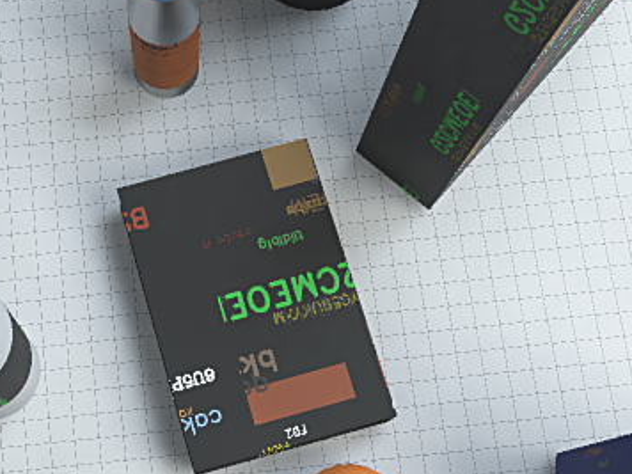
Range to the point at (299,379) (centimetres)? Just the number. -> 65.0
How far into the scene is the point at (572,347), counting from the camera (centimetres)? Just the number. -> 70.9
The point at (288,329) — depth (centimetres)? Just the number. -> 65.8
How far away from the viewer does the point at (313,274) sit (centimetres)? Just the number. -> 66.9
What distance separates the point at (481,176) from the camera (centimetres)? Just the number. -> 73.3
